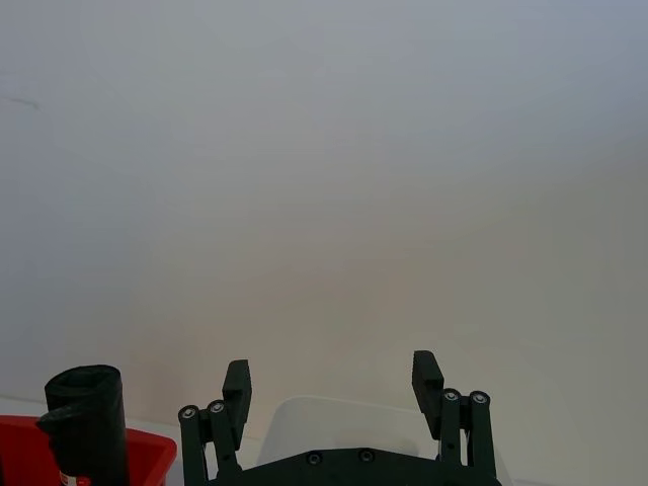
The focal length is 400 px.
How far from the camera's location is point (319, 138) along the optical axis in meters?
0.367

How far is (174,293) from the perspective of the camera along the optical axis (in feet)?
1.389

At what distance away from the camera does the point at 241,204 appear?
39.1cm

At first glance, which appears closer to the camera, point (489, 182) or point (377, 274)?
point (489, 182)

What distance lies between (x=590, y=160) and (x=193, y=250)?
38.1 cm

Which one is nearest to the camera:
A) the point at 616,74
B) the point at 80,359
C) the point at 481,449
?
the point at 481,449

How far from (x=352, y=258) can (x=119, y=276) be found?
0.818ft

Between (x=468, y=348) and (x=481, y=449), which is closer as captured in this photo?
(x=481, y=449)

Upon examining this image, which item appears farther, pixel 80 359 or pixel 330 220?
pixel 80 359

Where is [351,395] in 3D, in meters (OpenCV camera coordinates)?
(0.032, 0.166, 0.435)

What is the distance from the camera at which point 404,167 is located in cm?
36.6

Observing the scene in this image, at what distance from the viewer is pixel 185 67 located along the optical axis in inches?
14.29

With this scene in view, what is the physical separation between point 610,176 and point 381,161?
20.2cm

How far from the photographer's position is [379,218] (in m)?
0.381

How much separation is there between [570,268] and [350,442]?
0.263m

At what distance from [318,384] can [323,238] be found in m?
0.165

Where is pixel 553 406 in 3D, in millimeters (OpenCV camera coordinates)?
(241, 171, 413)

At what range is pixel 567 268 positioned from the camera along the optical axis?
374 mm

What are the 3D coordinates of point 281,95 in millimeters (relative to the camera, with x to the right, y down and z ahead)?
(-37, -134, 361)

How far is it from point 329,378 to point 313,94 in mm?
290

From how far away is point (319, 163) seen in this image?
37.3 centimetres

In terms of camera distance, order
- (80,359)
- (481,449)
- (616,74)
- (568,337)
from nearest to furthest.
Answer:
(481,449), (616,74), (568,337), (80,359)

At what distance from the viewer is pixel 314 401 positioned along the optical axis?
364 mm
